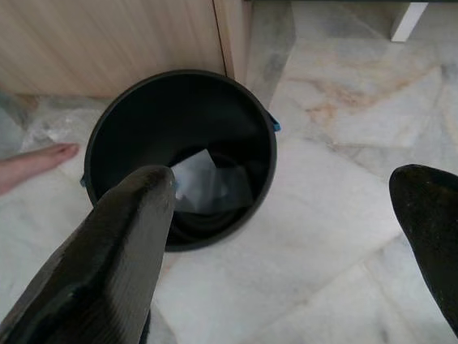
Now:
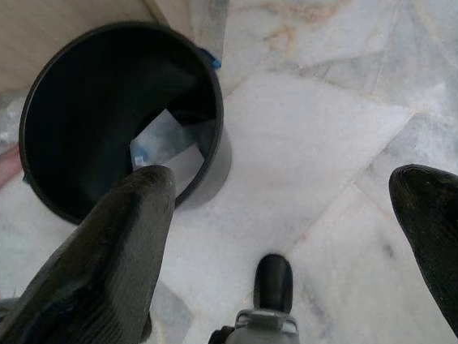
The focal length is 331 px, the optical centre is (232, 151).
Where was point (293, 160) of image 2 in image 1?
[310, 225]
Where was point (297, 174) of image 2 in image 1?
[311, 239]
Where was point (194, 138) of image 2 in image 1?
[223, 181]
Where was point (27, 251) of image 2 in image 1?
[36, 247]
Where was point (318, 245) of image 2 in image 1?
[318, 313]
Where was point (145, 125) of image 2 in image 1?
[182, 157]
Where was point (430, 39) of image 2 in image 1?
[454, 148]
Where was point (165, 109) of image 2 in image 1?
[205, 149]
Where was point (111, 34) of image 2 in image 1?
[191, 77]
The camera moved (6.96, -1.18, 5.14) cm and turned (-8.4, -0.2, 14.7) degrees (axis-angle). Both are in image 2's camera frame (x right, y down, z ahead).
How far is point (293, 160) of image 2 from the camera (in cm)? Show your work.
In image 1: (310, 225)
Lens distortion: small
With the camera's turn undone = (310, 225) rotated by (8.4, 0.2, -14.7) degrees = (320, 154)
Disparity in x = 320 - 293 = 27 px
Pixels from centre = 320 - 232 = 88 px
Depth = (focal length × move right - pixels from centre × move ahead) / disparity = (331 × 6.96 - 88 × 5.14) / 27 = (2303.76 - 452.32) / 27 = 1851.44 / 27 = 68.6 cm
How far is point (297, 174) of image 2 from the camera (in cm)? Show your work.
In image 1: (311, 239)
Lens distortion: small
With the camera's turn undone = (311, 239) rotated by (8.4, 0.2, -14.7) degrees = (324, 167)
Disparity in x = 324 - 297 = 27 px
Pixels from centre = 324 - 232 = 92 px
Depth = (focal length × move right - pixels from centre × move ahead) / disparity = (331 × 6.96 - 92 × 5.14) / 27 = (2303.76 - 472.88) / 27 = 1830.88 / 27 = 67.8 cm
